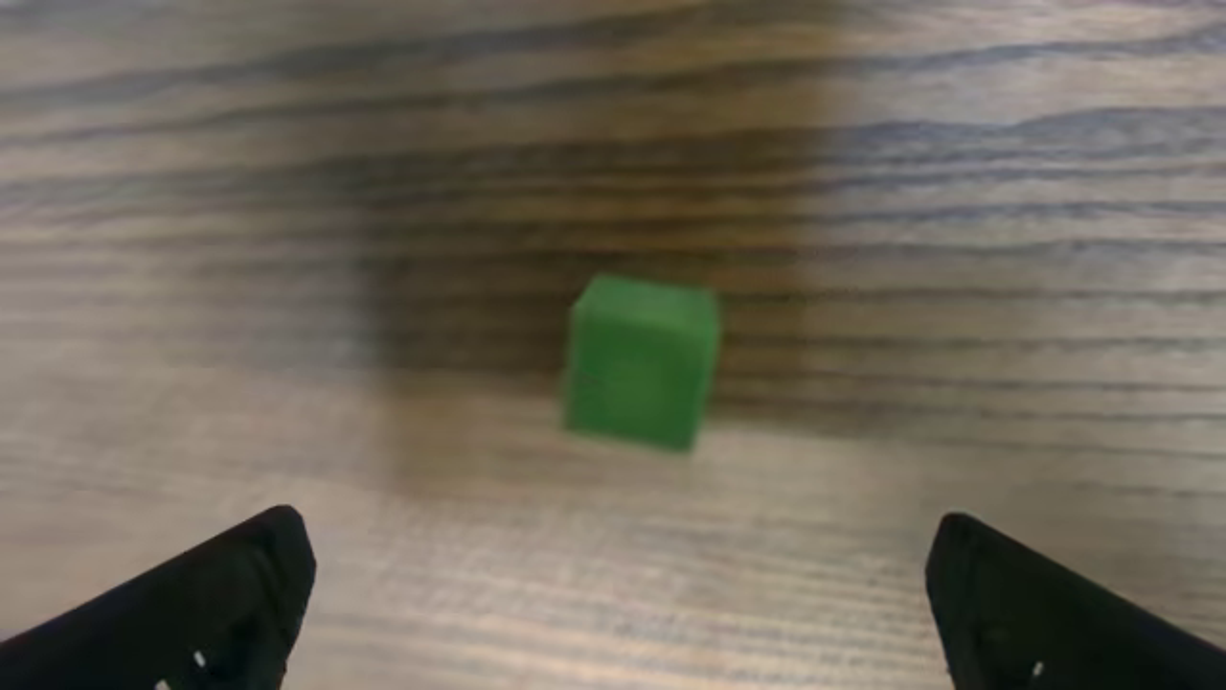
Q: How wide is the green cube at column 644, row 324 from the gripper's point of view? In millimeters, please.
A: Approximately 26 millimeters.
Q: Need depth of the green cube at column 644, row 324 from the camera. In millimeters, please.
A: 111 millimeters, roughly.
